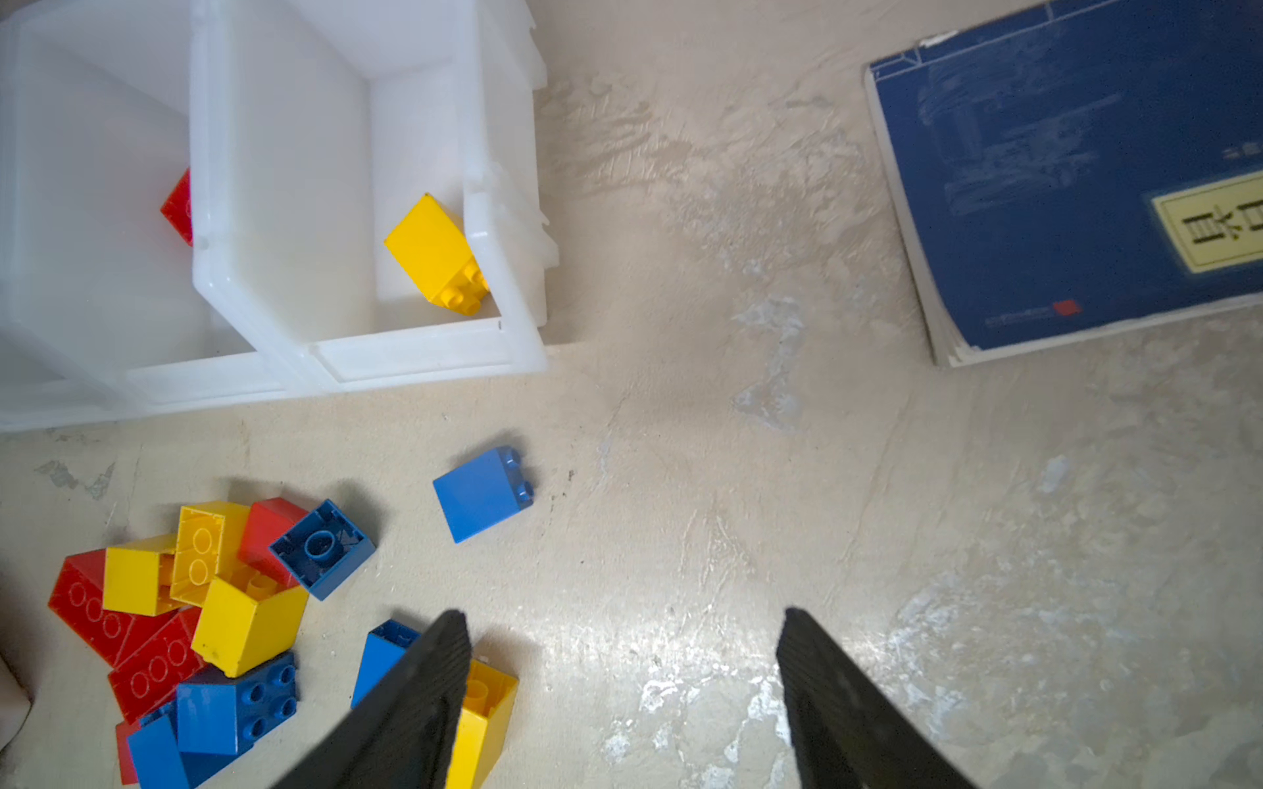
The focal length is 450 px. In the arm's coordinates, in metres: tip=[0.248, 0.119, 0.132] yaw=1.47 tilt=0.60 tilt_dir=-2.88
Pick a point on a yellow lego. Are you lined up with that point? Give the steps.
Yellow lego: at (138, 563)
Going straight down, the gripper lands at: (679, 527)
Error right in the image ≈ -0.291 m
Error up in the image ≈ -0.023 m
Image right, in the arm's axes = (cos(yaw), sin(yaw)) = (cos(1.47), sin(1.47)) = (0.101, 0.995)
Image up, in the arm's axes = (-sin(yaw), cos(yaw)) = (-0.995, 0.101)
Move = error right · image right + error up · image up = -0.291 · (0.101, 0.995) + (-0.023) · (-0.995, 0.101) = (-0.007, -0.292) m
New position = tip + move = (0.248, 0.119) + (-0.007, -0.292) = (0.241, -0.173) m
Length of the move = √((-0.007)² + (-0.292)²) = 0.292 m
Lined up (within 0.02 m)? 0.292 ≥ 0.02, so no
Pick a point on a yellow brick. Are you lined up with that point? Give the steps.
Yellow brick: at (212, 524)
Going straight down, the gripper lands at: (679, 527)
Error right in the image ≈ -0.259 m
Error up in the image ≈ -0.005 m
Image right, in the arm's axes = (cos(yaw), sin(yaw)) = (cos(1.47), sin(1.47)) = (0.101, 0.995)
Image up, in the arm's axes = (-sin(yaw), cos(yaw)) = (-0.995, 0.101)
Move = error right · image right + error up · image up = -0.259 · (0.101, 0.995) + (-0.005) · (-0.995, 0.101) = (-0.021, -0.258) m
New position = tip + move = (0.248, 0.119) + (-0.021, -0.258) = (0.227, -0.139) m
Length of the move = √((-0.021)² + (-0.258)²) = 0.259 m
Lined up (within 0.02 m)? 0.259 ≥ 0.02, so no
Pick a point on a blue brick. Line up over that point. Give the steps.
Blue brick: at (484, 491)
Going straight down, the gripper lands at: (679, 527)
Error right in the image ≈ -0.093 m
Error up in the image ≈ 0.016 m
Image right, in the arm's axes = (cos(yaw), sin(yaw)) = (cos(1.47), sin(1.47)) = (0.101, 0.995)
Image up, in the arm's axes = (-sin(yaw), cos(yaw)) = (-0.995, 0.101)
Move = error right · image right + error up · image up = -0.093 · (0.101, 0.995) + 0.016 · (-0.995, 0.101) = (-0.025, -0.091) m
New position = tip + move = (0.248, 0.119) + (-0.025, -0.091) = (0.223, 0.028) m
Length of the move = √((-0.025)² + (-0.091)²) = 0.094 m
Lined up to begin with (within 0.02 m)? 0.094 ≥ 0.02, so no
